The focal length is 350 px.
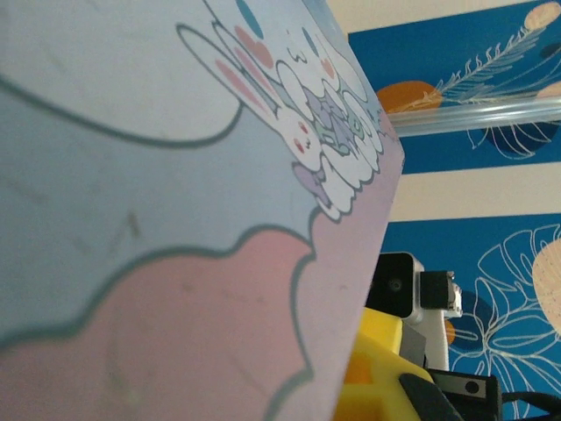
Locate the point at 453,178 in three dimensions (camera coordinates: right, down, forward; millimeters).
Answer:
(382, -67, 759)

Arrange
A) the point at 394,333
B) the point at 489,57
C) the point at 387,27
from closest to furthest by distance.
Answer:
the point at 394,333 < the point at 387,27 < the point at 489,57

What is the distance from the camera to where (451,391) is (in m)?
0.166

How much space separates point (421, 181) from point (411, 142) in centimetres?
10.0

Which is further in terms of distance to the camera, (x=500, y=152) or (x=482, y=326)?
(x=500, y=152)

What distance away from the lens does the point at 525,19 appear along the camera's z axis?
563mm

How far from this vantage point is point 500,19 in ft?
1.843

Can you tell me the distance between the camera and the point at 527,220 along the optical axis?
0.698m

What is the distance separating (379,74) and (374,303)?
59.0 cm

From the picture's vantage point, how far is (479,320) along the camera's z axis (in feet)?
2.157

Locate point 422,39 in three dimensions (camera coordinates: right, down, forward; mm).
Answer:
(250, -299, 602)

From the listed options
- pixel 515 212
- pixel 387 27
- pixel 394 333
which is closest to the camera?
pixel 394 333

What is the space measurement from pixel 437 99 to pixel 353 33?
10.86 inches

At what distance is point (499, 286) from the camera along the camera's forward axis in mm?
670

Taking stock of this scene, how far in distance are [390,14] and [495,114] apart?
1.236ft

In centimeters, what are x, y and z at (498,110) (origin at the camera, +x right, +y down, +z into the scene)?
(47.9, -21.7, 75.3)

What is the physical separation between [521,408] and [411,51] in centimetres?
66.5

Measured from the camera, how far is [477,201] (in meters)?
0.732

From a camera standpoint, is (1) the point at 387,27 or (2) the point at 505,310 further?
(2) the point at 505,310

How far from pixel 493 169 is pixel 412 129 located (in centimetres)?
19.5

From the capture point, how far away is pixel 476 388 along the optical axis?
16.4 cm

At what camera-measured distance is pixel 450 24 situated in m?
0.573
